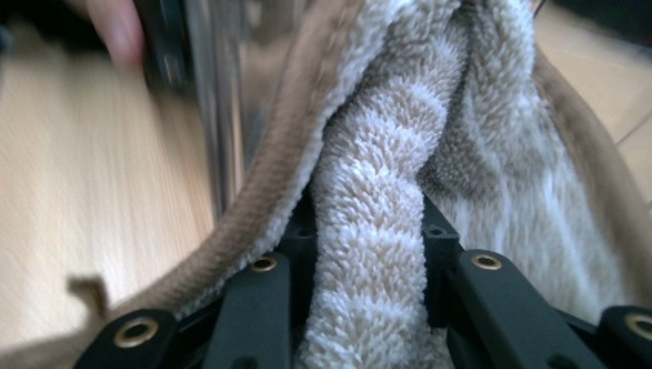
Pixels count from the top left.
**Question:** Depth of the beige towel at (369, 254) from the viewer?
(A) 4.7in
(B) 2.8in
(C) 7.7in
**Answer:** B

**Question:** Let me check the distance from the beige towel at (369, 254) to the surface at (65, 339).
(A) 4.3in
(B) 8.4in
**Answer:** A

**Question:** As seen in the photo, which lies farther from the camera: the surface at (65, 339) or the surface at (106, 239)?
(A) the surface at (65, 339)
(B) the surface at (106, 239)
**Answer:** B

**Question:** What's the depth to the surface at (56, 88)?
(A) 25.2in
(B) 7.4in
(C) 4.0in
(D) 13.7in
**Answer:** B

**Question:** Can you tell me whether the surface at (33, 119) or the surface at (128, 22) is closer to the camera?
(A) the surface at (33, 119)
(B) the surface at (128, 22)
**Answer:** B

**Question:** Estimate the camera's range to the surface at (40, 306).
(A) 4.7in
(B) 2.4in
**Answer:** A

**Question:** camera to the surface at (219, 294) distance pls
(A) 10.7in
(B) 1.4in
(C) 2.7in
(D) 5.4in
**Answer:** C

